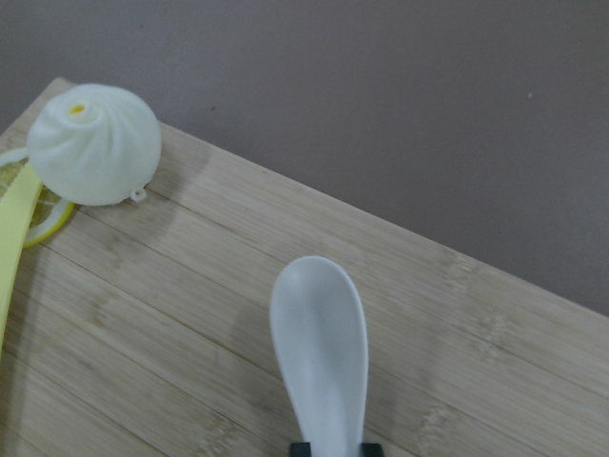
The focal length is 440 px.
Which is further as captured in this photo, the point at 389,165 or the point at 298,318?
the point at 389,165

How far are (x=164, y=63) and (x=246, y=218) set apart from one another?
0.142 metres

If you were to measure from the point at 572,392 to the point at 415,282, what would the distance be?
0.261 ft

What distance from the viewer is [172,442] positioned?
0.185m

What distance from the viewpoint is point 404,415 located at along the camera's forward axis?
0.614ft

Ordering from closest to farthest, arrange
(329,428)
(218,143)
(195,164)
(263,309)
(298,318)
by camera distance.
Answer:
(329,428) → (298,318) → (263,309) → (195,164) → (218,143)

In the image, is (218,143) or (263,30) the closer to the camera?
(218,143)

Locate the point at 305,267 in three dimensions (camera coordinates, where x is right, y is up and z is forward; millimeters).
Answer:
(0, -16, 193)

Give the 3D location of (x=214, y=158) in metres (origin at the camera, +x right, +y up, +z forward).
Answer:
(-0.051, 0.041, 0.248)

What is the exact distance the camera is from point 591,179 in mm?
249

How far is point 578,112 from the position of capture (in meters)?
0.270

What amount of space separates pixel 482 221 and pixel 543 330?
65 mm

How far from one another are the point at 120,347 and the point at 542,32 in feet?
1.069

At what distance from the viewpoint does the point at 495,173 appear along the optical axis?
253 mm

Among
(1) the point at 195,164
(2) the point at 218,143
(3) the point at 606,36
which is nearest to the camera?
(1) the point at 195,164

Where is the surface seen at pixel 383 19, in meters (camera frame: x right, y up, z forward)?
(0.056, 0.149, 0.311)

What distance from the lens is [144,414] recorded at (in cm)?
18.9

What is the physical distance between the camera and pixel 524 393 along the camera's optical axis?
0.189 meters

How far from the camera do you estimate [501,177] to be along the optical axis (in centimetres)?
25.2

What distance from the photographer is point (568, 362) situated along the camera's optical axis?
7.63 inches

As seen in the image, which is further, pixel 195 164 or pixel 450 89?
pixel 450 89

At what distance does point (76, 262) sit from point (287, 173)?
120mm

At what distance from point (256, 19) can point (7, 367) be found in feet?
0.857
